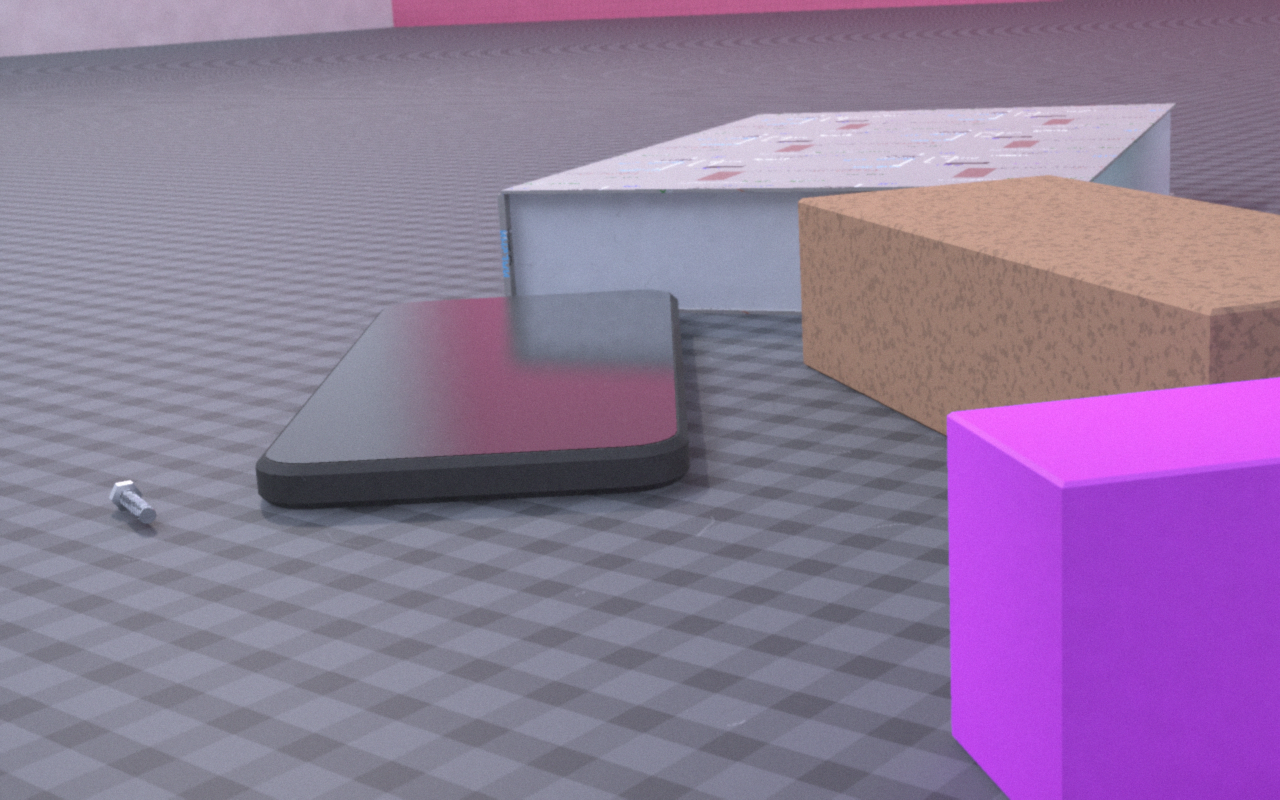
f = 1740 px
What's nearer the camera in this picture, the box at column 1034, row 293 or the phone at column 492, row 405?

the box

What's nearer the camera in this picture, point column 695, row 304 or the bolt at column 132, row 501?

the bolt at column 132, row 501

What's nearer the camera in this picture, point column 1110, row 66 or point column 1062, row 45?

point column 1110, row 66

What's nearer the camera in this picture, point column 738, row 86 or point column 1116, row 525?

point column 1116, row 525

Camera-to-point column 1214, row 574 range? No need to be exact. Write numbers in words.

seventeen centimetres

